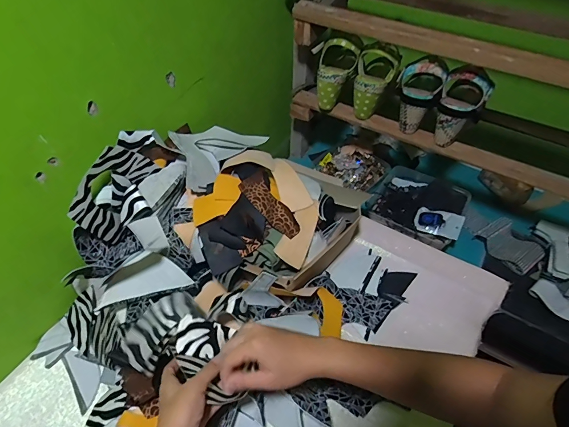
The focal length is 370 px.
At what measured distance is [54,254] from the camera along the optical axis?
0.555 m

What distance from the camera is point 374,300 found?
25.57 inches

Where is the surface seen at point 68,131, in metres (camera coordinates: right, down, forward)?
(-0.291, -0.110, 0.485)

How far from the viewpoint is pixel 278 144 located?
3.476 feet

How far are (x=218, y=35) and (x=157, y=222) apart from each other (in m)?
0.417

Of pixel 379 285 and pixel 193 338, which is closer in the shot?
pixel 193 338

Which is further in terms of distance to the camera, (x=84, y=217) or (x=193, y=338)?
(x=84, y=217)

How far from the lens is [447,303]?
0.670 meters

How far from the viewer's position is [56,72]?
1.453 feet

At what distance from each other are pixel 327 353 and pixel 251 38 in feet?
2.305

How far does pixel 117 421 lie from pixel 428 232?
0.700 meters

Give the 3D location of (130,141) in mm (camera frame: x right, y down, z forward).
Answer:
(-247, -114, 582)

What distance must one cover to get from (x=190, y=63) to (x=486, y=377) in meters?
0.634

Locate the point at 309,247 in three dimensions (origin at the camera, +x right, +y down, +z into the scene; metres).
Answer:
(0.038, 0.053, 0.586)

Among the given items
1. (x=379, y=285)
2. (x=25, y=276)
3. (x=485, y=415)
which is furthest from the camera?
(x=379, y=285)

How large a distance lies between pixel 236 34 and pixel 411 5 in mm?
369

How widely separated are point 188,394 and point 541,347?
0.755 m

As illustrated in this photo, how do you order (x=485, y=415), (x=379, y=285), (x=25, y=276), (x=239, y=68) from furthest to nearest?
1. (x=239, y=68)
2. (x=379, y=285)
3. (x=25, y=276)
4. (x=485, y=415)

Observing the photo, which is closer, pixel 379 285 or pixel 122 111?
pixel 122 111

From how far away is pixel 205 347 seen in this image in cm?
47.4

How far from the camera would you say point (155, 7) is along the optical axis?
548 mm

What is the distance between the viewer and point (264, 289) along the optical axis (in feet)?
1.929

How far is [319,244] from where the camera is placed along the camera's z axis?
0.605 meters
